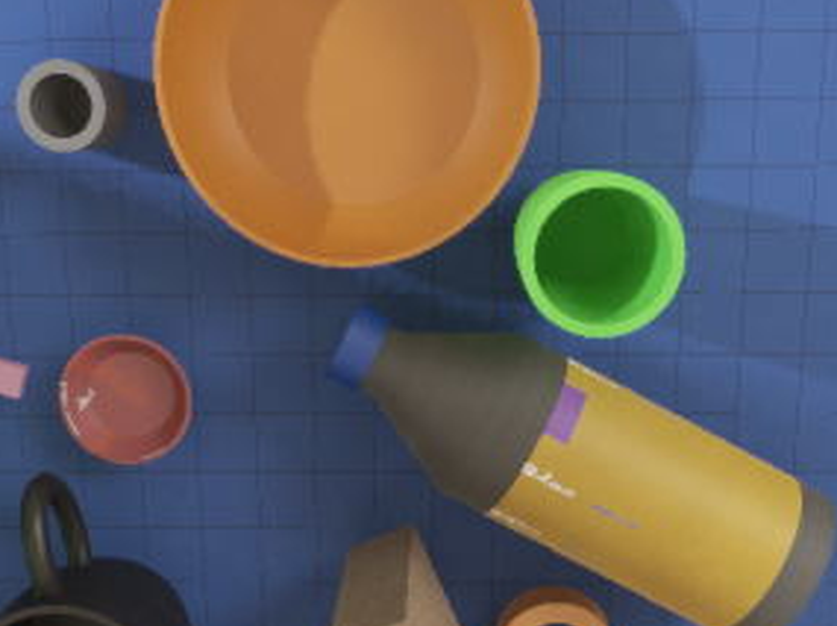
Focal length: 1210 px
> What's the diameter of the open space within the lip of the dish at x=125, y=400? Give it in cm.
4.9 centimetres
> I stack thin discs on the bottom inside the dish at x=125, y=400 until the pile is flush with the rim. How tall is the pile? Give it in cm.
1.0 centimetres
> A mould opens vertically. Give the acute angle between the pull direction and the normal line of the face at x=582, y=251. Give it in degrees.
0°
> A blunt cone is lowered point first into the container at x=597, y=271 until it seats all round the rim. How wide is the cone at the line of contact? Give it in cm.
4.4 centimetres
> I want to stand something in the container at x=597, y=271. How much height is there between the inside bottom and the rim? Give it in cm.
7.9 centimetres
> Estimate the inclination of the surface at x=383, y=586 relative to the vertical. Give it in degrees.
0°
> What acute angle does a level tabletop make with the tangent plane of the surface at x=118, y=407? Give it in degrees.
0°
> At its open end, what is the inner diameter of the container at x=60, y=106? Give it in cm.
2.3 centimetres
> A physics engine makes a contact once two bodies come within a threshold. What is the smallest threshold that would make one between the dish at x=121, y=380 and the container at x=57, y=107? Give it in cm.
7.0 centimetres
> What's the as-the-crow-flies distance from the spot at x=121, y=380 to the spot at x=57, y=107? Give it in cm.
10.7 centimetres
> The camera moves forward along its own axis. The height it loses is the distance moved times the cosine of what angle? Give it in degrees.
9°
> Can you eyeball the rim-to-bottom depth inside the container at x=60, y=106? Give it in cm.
3.2 centimetres
